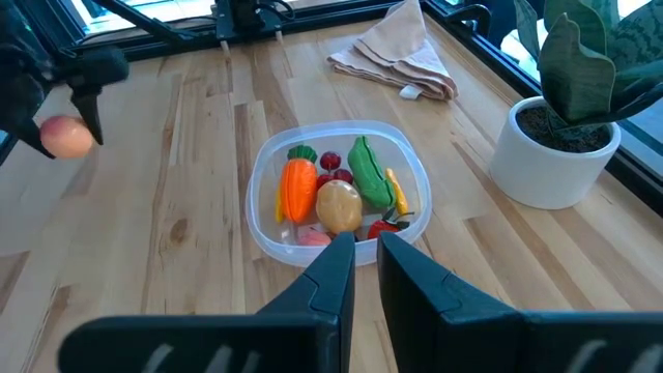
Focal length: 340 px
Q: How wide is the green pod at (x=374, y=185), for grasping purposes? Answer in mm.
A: 32 mm
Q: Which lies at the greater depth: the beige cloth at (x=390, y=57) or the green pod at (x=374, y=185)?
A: The beige cloth
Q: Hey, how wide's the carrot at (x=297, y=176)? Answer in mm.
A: 36 mm
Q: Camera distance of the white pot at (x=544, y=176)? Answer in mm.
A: 331 mm
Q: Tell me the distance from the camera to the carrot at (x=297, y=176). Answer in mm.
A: 355 mm
